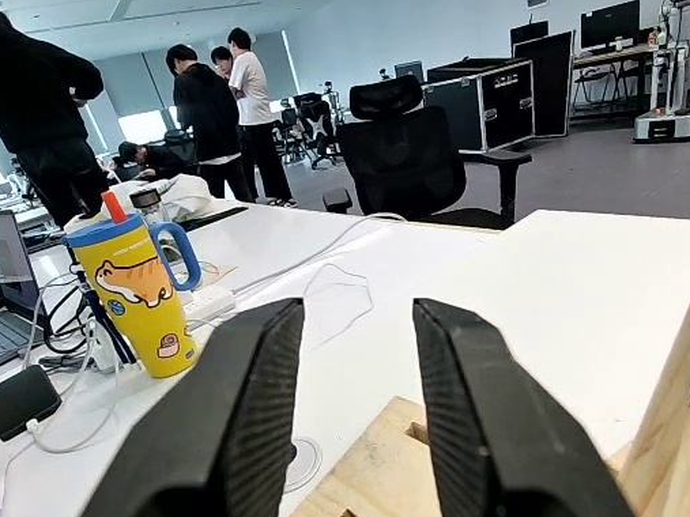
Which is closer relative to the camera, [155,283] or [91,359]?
[155,283]

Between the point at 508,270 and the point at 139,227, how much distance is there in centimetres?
48.5

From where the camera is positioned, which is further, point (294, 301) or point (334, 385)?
point (334, 385)

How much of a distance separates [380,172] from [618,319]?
4.460 ft

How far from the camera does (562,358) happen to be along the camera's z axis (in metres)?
0.388

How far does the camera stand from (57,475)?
1.372 ft

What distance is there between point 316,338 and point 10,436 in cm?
39.2

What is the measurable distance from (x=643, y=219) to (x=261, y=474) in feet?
2.373

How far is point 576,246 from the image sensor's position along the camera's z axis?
588mm

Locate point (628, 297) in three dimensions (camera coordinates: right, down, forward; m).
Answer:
(0.314, 0.043, 0.450)

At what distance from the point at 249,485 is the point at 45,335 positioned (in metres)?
0.841

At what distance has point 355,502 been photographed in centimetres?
25.5

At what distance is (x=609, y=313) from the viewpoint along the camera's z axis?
1.419 ft

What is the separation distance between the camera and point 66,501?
380 millimetres

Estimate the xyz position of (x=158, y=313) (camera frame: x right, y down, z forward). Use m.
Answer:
(-0.235, 0.070, 0.521)

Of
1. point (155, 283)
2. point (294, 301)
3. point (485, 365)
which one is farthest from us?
point (155, 283)

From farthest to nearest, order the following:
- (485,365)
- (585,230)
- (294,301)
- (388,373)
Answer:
1. (585,230)
2. (388,373)
3. (294,301)
4. (485,365)

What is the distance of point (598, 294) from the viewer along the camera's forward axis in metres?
0.469

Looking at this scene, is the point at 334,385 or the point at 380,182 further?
the point at 380,182

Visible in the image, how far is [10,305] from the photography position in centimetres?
93.8

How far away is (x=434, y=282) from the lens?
0.594 meters

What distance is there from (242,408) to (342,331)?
1.579ft

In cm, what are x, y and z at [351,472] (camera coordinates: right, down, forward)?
(0.5, 14.9, 27.8)
